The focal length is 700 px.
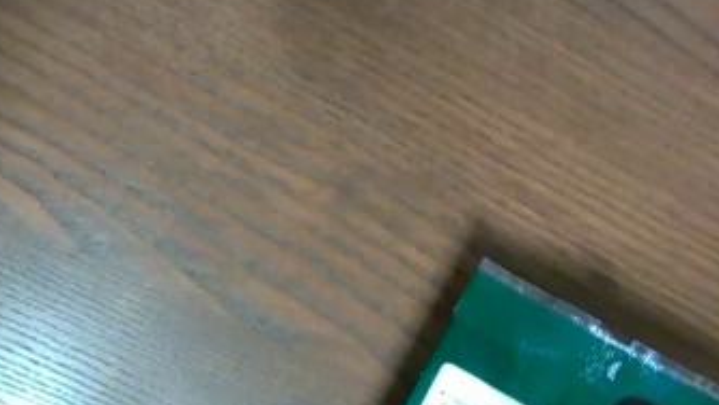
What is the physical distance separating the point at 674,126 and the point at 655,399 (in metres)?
0.126

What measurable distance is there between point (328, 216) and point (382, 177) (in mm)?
30

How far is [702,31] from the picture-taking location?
0.342 metres

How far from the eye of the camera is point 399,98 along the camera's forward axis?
314mm

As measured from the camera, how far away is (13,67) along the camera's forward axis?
11.01 inches

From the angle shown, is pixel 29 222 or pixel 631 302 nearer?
pixel 29 222

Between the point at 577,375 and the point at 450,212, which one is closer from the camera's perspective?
the point at 577,375

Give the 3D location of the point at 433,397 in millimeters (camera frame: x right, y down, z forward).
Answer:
(29, 78, 288)

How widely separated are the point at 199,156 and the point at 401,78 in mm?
96

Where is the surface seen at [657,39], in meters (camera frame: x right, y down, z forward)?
(0.137, -0.076, 0.338)

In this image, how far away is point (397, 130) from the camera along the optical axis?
1.033ft

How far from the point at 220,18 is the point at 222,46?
0.012 m

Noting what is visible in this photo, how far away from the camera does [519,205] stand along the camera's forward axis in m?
0.329

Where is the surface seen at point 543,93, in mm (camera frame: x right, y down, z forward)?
(83, -50, 328)

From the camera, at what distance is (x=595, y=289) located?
1.110ft

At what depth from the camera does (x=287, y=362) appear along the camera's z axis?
0.311m

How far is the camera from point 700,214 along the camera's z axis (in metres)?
0.347

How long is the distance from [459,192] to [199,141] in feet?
0.389

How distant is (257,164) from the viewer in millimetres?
303
